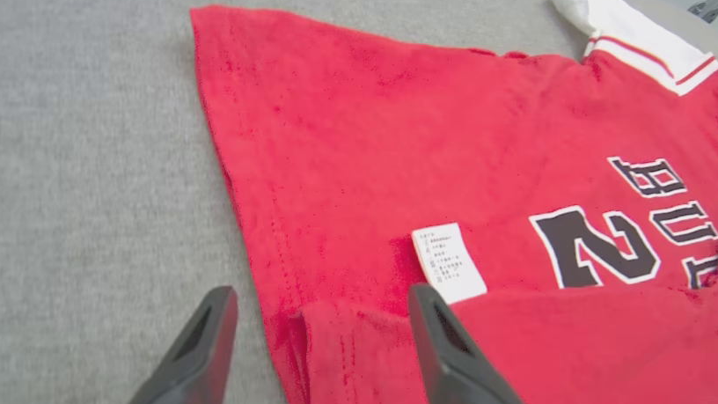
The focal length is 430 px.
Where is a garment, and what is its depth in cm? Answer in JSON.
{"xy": [586, 160], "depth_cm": 24.4}
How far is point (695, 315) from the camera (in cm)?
21.6
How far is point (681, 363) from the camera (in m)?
0.21
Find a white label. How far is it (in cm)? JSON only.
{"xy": [453, 276], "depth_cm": 17.3}
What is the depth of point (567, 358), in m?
0.18
